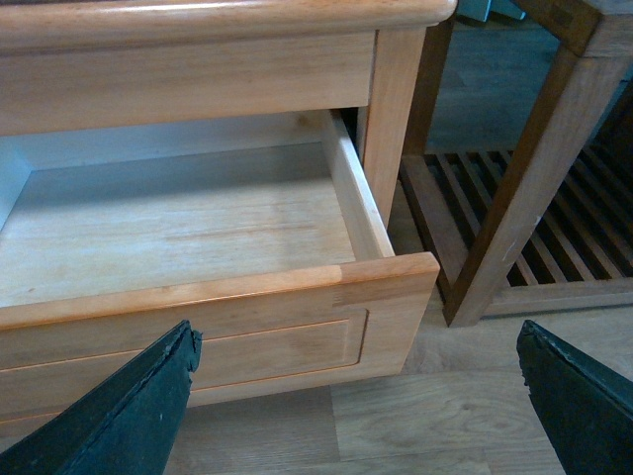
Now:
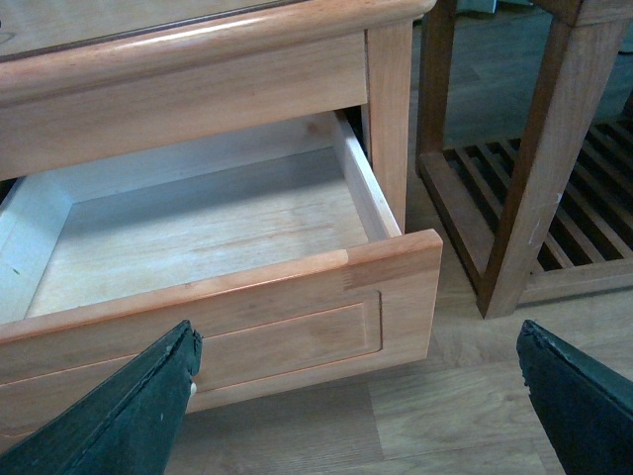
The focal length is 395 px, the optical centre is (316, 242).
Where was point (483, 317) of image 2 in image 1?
[447, 325]
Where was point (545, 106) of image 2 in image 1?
[539, 130]
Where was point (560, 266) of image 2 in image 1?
[525, 283]
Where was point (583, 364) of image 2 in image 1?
on the gripper
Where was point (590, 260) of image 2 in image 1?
[554, 280]
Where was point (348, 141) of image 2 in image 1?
[342, 141]
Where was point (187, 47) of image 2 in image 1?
[184, 21]
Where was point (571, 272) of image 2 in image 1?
[535, 290]
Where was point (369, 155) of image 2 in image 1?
[361, 159]
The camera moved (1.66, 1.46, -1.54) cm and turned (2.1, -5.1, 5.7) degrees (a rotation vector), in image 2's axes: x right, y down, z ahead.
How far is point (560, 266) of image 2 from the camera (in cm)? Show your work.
Same point in image 1: (525, 283)
Lens distortion: small
Without the rotation = (525, 283) rotated by (-2.1, 5.1, -5.7) degrees = (577, 276)
Disparity in x = 577 - 560 = 17 px
Pixels from centre = 577 - 316 = 261 px
Depth = (focal length × move right - pixels from centre × move ahead) / disparity = (395 × 1.66 - 261 × (-1.54)) / 17 = (655.7 - (-401.94)) / 17 = 1057.64 / 17 = 62.2 cm
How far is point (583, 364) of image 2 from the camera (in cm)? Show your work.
Same point in image 1: it moves with the camera, so can't triangulate
Estimated depth ≈ 8.0 cm
